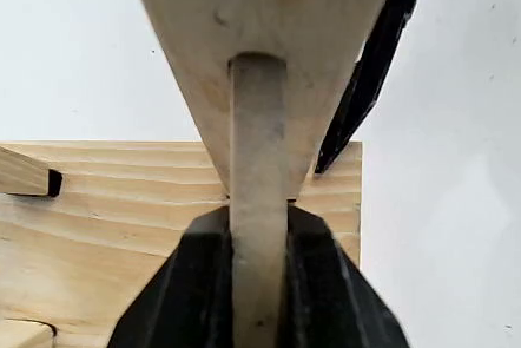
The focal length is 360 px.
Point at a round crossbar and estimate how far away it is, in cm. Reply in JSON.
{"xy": [259, 342], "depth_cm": 7.2}
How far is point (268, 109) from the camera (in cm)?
7.5
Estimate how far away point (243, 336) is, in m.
0.072
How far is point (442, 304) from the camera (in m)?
0.216
